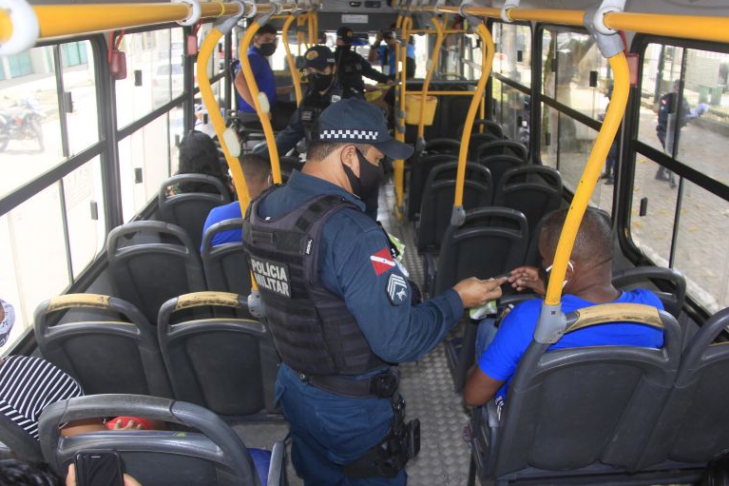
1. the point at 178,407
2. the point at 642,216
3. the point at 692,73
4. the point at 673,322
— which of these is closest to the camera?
the point at 178,407

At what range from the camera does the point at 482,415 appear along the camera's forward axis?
96.3 inches

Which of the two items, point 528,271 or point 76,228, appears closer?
point 528,271

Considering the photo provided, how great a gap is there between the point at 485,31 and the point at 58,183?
2594 millimetres

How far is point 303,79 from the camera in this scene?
7.99m

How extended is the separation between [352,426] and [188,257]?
5.15 feet

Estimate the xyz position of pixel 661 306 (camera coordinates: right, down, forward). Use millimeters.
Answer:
(1050, 226, 2302)

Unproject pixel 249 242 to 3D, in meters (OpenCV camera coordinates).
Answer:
(-0.38, 0.00, 2.13)

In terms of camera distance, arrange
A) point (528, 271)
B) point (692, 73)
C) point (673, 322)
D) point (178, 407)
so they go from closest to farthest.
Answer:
point (178, 407), point (673, 322), point (528, 271), point (692, 73)

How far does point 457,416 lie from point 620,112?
232 cm

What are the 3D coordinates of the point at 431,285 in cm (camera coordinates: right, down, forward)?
(44, 28, 433)

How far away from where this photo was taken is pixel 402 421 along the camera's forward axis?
7.87ft

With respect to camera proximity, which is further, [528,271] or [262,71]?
[262,71]

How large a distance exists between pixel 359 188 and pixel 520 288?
3.52 feet

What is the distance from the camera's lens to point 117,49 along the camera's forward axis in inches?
166

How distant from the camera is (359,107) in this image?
6.81ft

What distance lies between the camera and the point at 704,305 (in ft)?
12.1

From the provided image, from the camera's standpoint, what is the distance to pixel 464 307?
2.19m

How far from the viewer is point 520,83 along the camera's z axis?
7414 millimetres

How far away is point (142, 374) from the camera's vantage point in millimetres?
2638

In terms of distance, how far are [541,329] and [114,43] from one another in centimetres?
350

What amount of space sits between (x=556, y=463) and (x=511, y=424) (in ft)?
1.10

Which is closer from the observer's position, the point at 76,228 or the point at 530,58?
the point at 76,228
